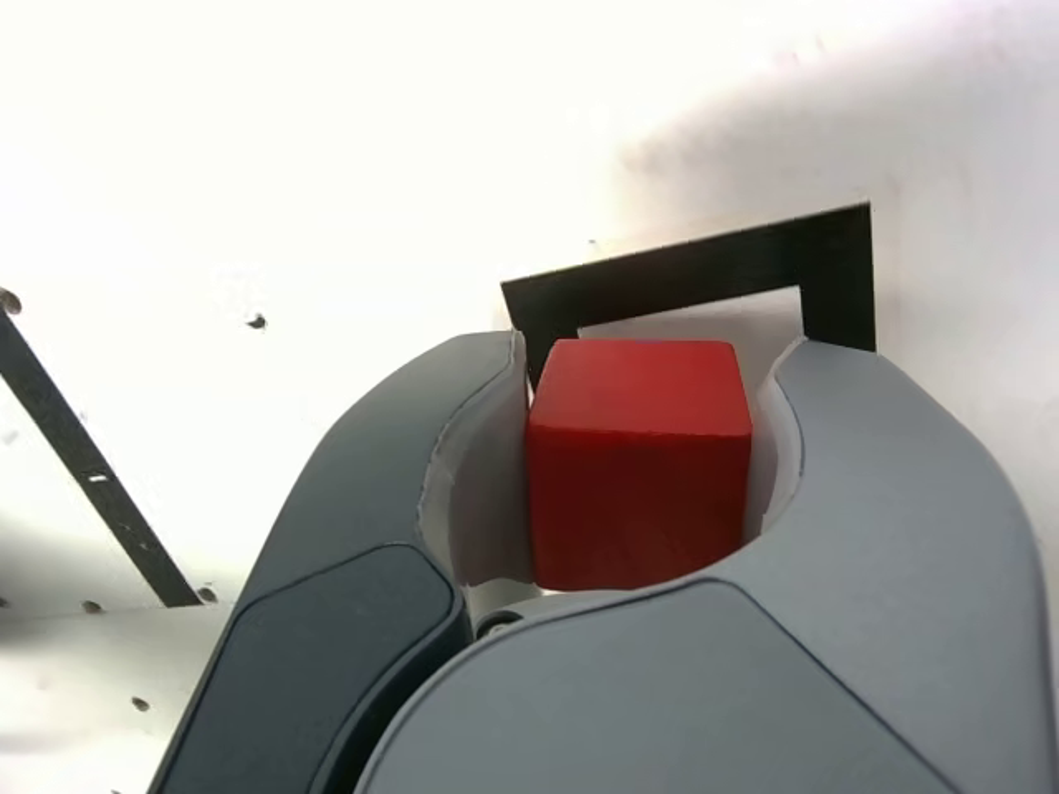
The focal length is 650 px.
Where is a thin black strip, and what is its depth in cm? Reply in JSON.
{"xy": [818, 252], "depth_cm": 16.7}
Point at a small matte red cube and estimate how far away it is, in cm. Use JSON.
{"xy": [637, 429], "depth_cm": 11.2}
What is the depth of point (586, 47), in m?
0.153
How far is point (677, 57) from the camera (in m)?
0.151
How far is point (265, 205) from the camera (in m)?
0.185
